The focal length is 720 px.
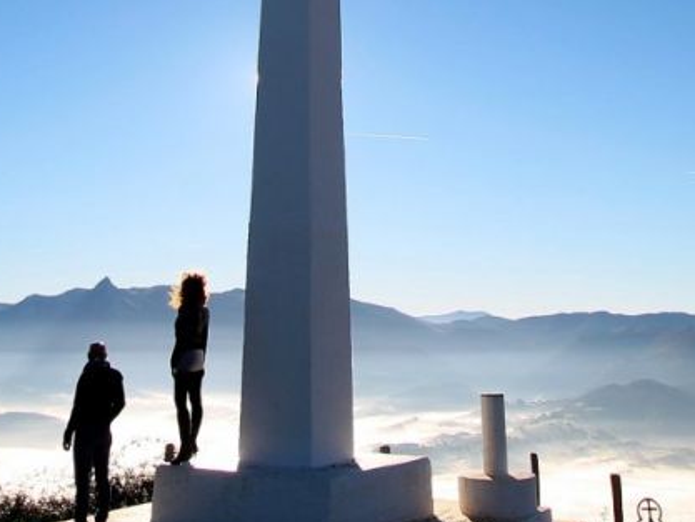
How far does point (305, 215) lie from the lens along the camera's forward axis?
22.0 ft

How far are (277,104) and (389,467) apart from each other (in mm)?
3610

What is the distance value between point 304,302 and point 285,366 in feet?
2.01

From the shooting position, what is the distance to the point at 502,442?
8.07m

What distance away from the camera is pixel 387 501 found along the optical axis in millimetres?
6696

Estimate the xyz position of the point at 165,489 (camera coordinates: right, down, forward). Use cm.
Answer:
(-171, 214, 678)

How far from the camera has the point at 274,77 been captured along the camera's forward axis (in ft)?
23.0

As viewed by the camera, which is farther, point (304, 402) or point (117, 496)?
point (117, 496)

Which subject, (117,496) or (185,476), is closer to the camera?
(185,476)

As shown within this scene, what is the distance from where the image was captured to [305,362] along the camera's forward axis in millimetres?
6526

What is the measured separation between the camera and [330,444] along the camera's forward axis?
21.9 feet

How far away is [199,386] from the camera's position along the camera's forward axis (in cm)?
706

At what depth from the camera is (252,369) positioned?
6.84 metres

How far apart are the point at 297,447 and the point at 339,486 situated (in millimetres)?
604

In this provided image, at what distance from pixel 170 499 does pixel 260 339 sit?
1700mm

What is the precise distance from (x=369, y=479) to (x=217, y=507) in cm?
137

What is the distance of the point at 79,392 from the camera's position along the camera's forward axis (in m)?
6.37

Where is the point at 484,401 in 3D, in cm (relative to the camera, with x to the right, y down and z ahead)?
(155, 159, 822)

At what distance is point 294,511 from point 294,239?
94.0 inches

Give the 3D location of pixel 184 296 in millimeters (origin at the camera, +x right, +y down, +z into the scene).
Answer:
(-1587, 339, 7023)

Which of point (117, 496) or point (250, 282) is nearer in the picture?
point (250, 282)
